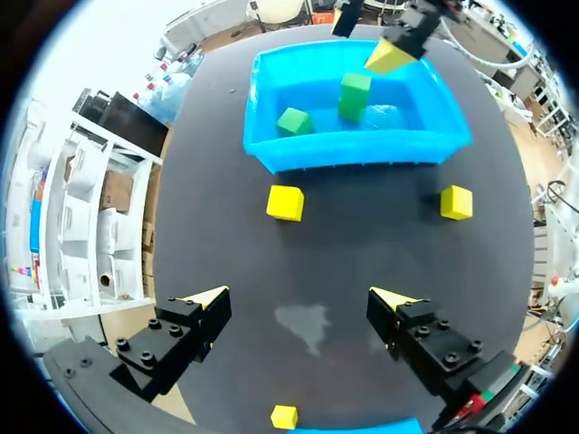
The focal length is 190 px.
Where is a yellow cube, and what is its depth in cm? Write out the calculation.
Position in the image: (286, 199)
Edges: (283, 219), (288, 186)
Size in the image = √((288 - 283)² + (219 - 186)²) = 33 px
True size ≈ 3.3 cm
Depth = focal length · true size / size in the image = 190 · 3.3 / 33 = 19.0 cm
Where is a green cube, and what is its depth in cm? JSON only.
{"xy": [294, 122], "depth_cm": 19.4}
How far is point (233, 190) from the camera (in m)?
0.23
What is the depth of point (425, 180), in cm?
19.2
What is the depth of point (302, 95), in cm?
23.1
